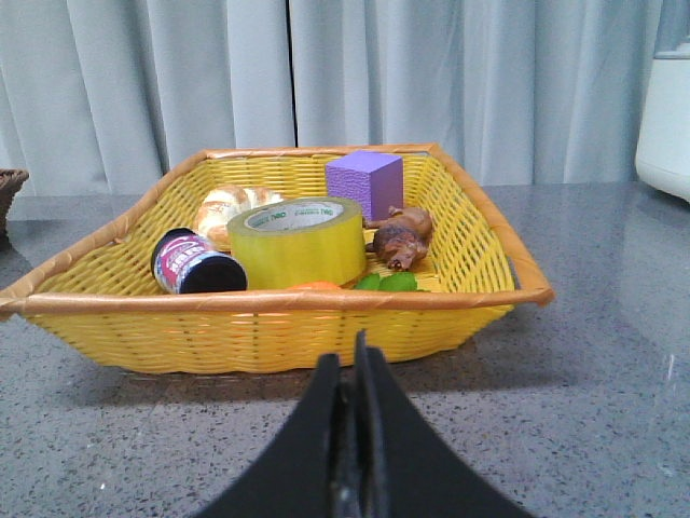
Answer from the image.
<question>If you widened the canvas to add room next to the tape at (x=300, y=243) on the side away from the small can at (x=192, y=264), which edge would you extend, right or left?</question>
<answer>right</answer>
<question>Which horizontal direction in the camera image points from the purple cube at (x=366, y=181) toward the small can at (x=192, y=264): left or right?</question>
<answer>left</answer>
